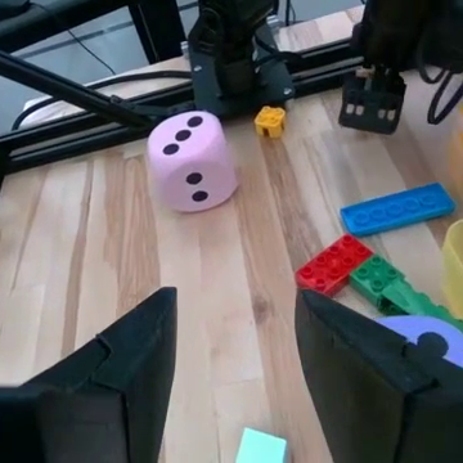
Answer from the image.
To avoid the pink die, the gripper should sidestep right.
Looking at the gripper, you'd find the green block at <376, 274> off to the right in this shot.
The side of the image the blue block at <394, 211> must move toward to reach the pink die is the left.
